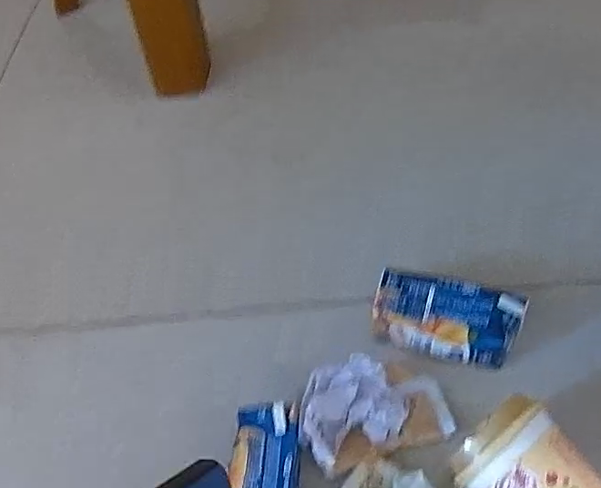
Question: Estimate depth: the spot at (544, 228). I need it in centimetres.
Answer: 53.1cm.

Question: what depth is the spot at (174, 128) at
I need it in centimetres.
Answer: 66.2cm.

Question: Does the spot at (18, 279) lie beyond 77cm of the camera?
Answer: Nope.

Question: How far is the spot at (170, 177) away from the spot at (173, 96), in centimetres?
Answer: 11.3cm.

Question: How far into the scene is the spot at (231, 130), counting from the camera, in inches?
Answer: 25.5in.

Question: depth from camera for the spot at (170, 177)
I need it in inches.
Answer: 24.6in.

